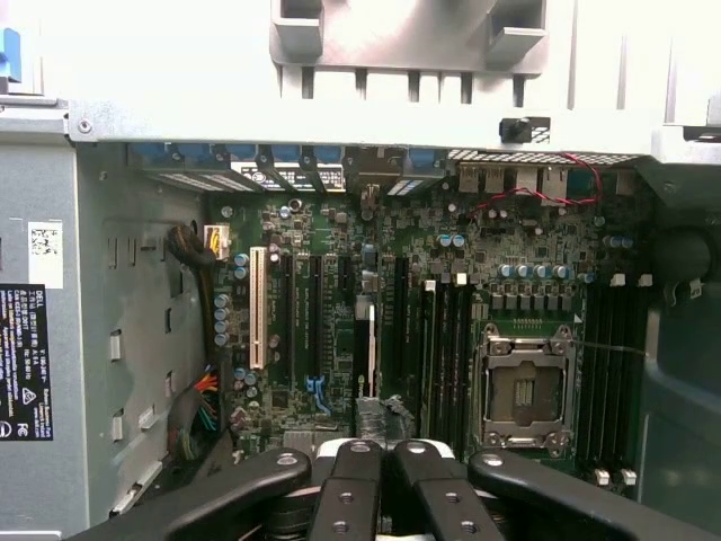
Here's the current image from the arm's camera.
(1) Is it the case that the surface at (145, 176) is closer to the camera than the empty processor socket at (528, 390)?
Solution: yes
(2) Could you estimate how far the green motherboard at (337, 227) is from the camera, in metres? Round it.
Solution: Looks like 0.32m.
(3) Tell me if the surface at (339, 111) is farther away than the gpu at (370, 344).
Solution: no
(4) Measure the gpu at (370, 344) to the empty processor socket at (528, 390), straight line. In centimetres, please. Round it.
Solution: Straight line: 15cm.
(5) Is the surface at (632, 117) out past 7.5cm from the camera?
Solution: yes
